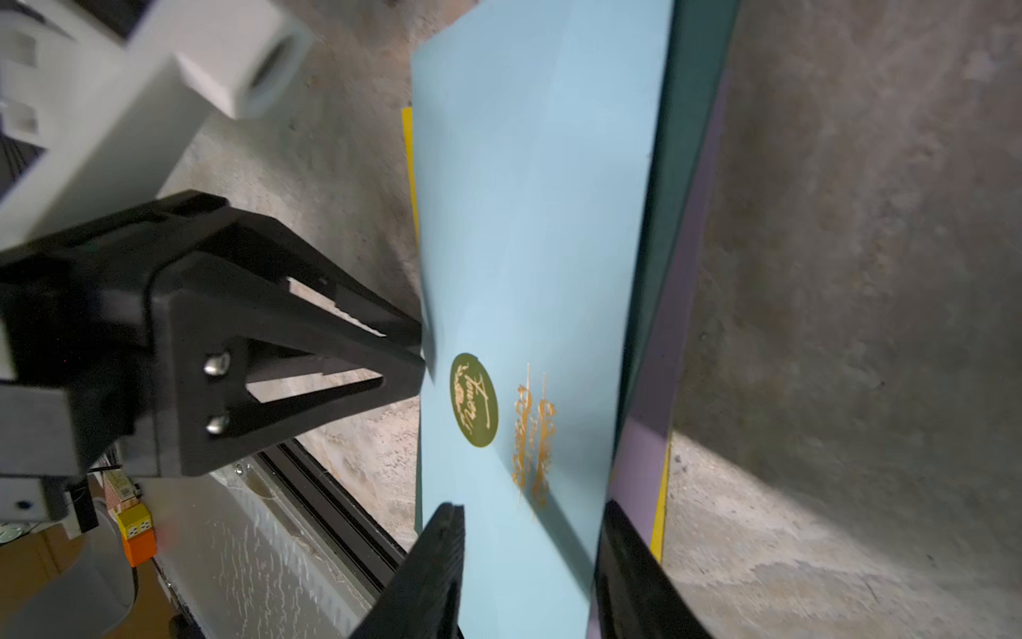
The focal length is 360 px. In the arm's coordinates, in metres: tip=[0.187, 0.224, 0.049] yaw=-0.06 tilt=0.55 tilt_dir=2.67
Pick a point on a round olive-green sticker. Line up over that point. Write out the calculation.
Round olive-green sticker: at (474, 398)
Going straight down, the gripper lands at: (543, 490)
Gap right in the image ≈ -0.036 m
Gap up in the image ≈ 0.012 m
Image right, in the arm's axes = (cos(yaw), sin(yaw)) = (cos(-0.06), sin(-0.06)) = (0.998, -0.060)
Image up, in the arm's axes = (-sin(yaw), cos(yaw)) = (0.060, 0.998)
Move = gap right × image right + gap up × image up = -0.036 × (0.998, -0.060) + 0.012 × (0.060, 0.998) = (-0.035, 0.014) m
Target = tip + move = (0.187, 0.224) + (-0.035, 0.014) = (0.152, 0.238) m
Distance to move = √((-0.035)² + 0.014²) = 0.038 m
Lined up to begin with (within 0.02 m)? 0.038 ≥ 0.02, so no
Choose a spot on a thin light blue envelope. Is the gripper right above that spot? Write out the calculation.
Thin light blue envelope: at (537, 81)
Going straight down, the gripper lands at: (543, 490)
Gap right in the image ≈ -0.008 m
Gap up in the image ≈ 0.104 m
Image right, in the arm's axes = (cos(yaw), sin(yaw)) = (cos(-0.06), sin(-0.06)) = (0.998, -0.060)
Image up, in the arm's axes = (-sin(yaw), cos(yaw)) = (0.060, 0.998)
Move = gap right × image right + gap up × image up = -0.008 × (0.998, -0.060) + 0.104 × (0.060, 0.998) = (-0.002, 0.104) m
Target = tip + move = (0.187, 0.224) + (-0.002, 0.104) = (0.185, 0.328) m
Distance to move = √((-0.002)² + 0.104²) = 0.104 m
Lined up (within 0.02 m)? 0.104 ≥ 0.02, so no
